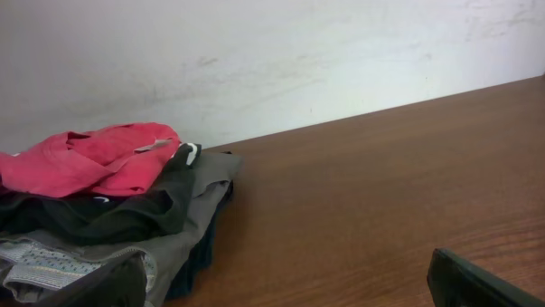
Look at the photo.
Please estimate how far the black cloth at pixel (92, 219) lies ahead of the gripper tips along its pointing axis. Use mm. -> 160 millimetres
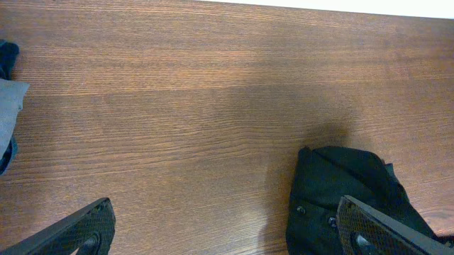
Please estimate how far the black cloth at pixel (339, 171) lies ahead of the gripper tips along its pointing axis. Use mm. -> 180 millimetres
